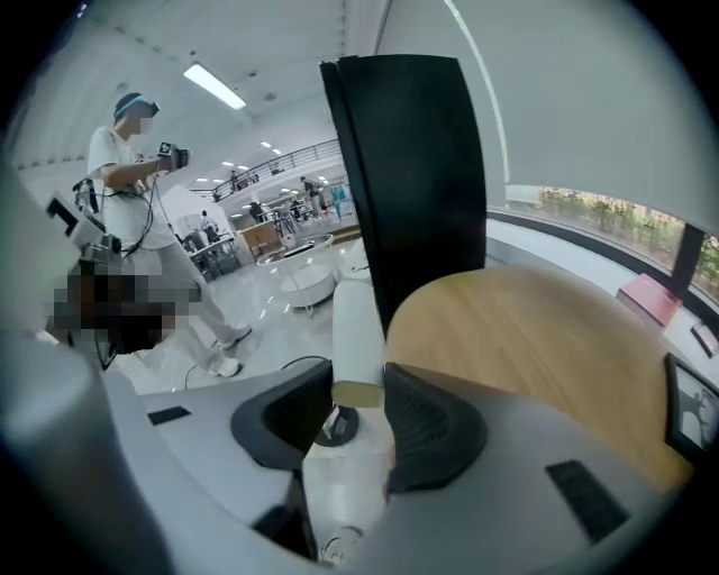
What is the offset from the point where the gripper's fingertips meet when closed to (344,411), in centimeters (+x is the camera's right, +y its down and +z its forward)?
(-4.9, 40.1, 40.8)

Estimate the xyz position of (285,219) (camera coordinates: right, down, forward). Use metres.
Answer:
(-1.751, -1.497, 3.693)

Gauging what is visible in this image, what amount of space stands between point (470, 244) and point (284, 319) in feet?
4.062

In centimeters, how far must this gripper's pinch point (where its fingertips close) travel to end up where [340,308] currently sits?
3.7

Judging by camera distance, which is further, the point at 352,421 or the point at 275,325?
the point at 275,325

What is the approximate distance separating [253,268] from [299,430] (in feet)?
11.817

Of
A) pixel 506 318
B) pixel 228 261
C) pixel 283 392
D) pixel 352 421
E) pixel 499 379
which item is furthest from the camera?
pixel 228 261

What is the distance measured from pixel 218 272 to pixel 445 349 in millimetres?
4866

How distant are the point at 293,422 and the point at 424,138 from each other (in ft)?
1.779

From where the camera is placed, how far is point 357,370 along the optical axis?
94mm

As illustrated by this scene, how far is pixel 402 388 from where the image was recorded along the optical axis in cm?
7.6

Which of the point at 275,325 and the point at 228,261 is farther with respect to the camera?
the point at 228,261

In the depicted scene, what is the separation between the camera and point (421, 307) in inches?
12.22

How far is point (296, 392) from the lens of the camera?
0.066 meters

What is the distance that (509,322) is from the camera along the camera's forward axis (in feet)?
0.706

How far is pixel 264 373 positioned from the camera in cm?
77.8

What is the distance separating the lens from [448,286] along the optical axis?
1.120 ft

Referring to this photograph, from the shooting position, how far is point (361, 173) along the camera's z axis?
14.89 inches

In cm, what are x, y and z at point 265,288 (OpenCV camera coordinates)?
(-114.3, 6.3, 190.4)

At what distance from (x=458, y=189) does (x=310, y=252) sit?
0.845 meters

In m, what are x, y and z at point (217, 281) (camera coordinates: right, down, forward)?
(-3.083, -0.033, 3.043)

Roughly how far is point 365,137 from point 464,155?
0.268m

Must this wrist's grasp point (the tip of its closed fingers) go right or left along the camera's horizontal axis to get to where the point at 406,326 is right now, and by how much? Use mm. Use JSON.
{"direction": "right", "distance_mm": 85}

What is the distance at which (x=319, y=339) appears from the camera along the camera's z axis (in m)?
0.937

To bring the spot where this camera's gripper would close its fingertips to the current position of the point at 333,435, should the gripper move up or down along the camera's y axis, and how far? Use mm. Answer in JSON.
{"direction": "down", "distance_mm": 459}

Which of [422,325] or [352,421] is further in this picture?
[352,421]

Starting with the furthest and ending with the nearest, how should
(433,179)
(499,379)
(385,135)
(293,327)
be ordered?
1. (293,327)
2. (433,179)
3. (385,135)
4. (499,379)
